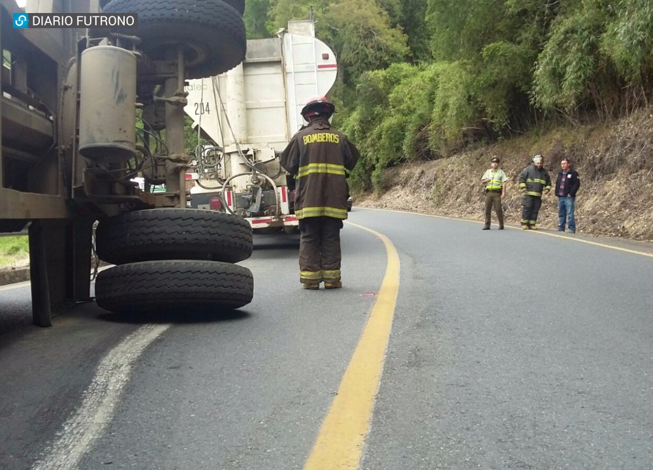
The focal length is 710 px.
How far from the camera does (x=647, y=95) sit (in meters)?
17.6

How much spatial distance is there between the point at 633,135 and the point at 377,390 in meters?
16.2

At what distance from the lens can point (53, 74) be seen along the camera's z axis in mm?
4777

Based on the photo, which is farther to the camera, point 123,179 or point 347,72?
point 347,72

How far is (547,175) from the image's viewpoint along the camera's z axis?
57.1 feet

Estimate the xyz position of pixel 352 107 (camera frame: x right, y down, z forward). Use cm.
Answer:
(174, -862, 4828)

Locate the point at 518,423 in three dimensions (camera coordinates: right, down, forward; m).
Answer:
(0.83, 0.82, 3.09)

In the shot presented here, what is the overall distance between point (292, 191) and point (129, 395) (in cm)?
826

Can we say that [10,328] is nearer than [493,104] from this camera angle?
Yes

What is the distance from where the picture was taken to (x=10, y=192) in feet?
12.9

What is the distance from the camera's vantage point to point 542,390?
356cm

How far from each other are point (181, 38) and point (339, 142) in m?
2.23

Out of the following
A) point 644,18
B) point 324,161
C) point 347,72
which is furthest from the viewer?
point 347,72

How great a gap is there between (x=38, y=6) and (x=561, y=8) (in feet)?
59.3

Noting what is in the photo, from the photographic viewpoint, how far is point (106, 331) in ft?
15.9

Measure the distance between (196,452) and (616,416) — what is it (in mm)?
1847

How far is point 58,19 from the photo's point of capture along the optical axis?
4.49m

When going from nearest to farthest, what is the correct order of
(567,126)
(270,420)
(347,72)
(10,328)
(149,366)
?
1. (270,420)
2. (149,366)
3. (10,328)
4. (567,126)
5. (347,72)

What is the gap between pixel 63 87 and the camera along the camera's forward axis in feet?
15.6

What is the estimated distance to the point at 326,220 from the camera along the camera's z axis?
709cm

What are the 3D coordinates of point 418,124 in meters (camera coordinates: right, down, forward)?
(4.50, -5.42, 35.03)

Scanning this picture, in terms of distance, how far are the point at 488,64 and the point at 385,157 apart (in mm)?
16791

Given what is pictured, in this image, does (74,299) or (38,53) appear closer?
(38,53)
